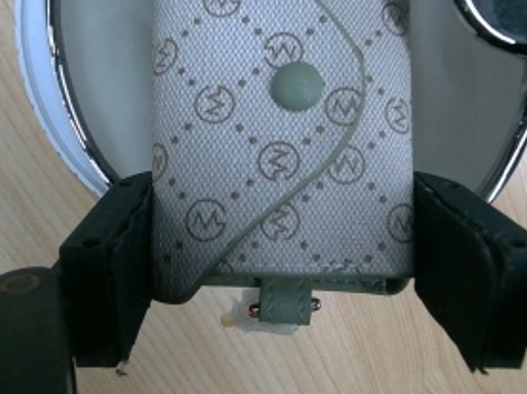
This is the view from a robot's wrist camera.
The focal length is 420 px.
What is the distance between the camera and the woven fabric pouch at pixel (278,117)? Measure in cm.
8.2 cm
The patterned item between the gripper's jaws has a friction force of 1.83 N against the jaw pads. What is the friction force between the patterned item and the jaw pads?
The friction force is 1.83 N.
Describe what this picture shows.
A gripper's two dark jaws are on either side of a patterned case or wallet with a snap, above a shiny-rimmed round object on a wooden surface.
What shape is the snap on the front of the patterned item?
The snap is round, like a small dome.
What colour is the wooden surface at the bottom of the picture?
Light tan.
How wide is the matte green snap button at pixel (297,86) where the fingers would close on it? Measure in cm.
1.0 cm
